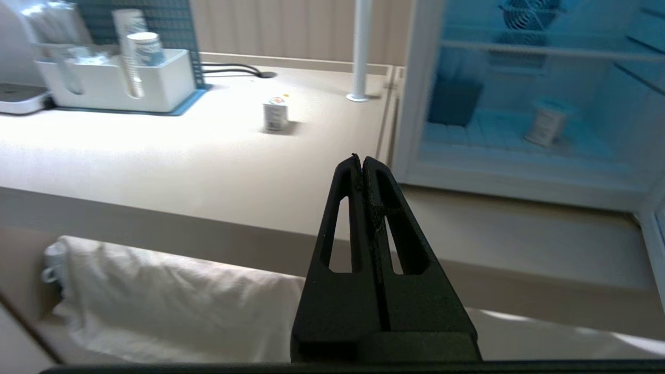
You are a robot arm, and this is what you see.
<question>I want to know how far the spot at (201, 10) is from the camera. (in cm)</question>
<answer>100.7</answer>
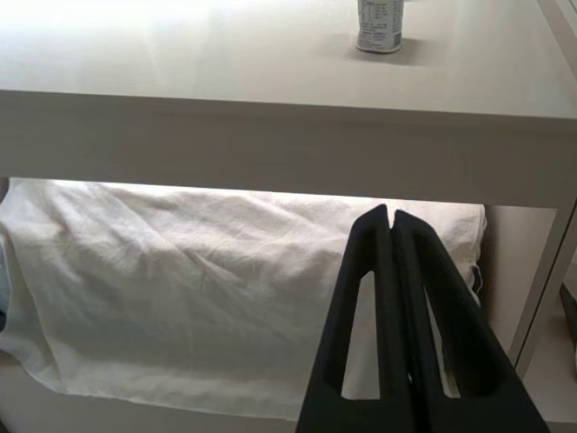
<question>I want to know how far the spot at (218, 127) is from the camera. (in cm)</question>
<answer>52.7</answer>
